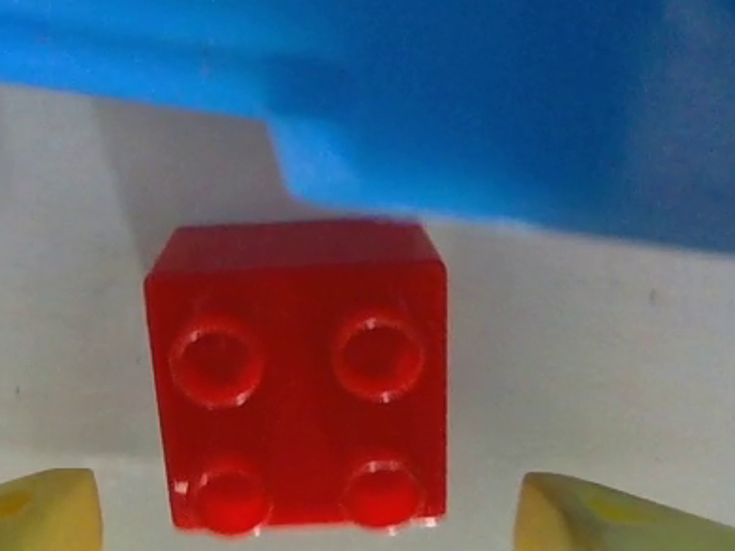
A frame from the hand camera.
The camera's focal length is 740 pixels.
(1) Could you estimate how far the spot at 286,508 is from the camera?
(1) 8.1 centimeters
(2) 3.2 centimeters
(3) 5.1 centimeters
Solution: (1)
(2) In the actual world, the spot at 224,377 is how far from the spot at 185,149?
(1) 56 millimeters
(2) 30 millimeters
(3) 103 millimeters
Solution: (2)
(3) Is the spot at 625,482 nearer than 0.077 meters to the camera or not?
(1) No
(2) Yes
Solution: (1)
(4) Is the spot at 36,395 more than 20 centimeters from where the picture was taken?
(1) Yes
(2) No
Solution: (2)
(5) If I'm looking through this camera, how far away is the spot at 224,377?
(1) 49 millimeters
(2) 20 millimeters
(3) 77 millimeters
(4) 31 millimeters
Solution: (3)
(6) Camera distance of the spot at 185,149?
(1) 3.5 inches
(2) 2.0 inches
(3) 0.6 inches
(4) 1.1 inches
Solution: (1)
